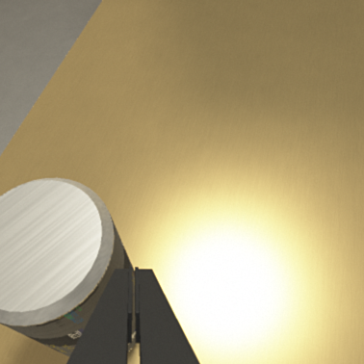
(1) In this wrist-cam shot, is the can at <43, 260> right of the fingers?
Solution: No
(2) How far must you still advance to be level with the can at <43, 260>?
Solution: 2.1 centimeters
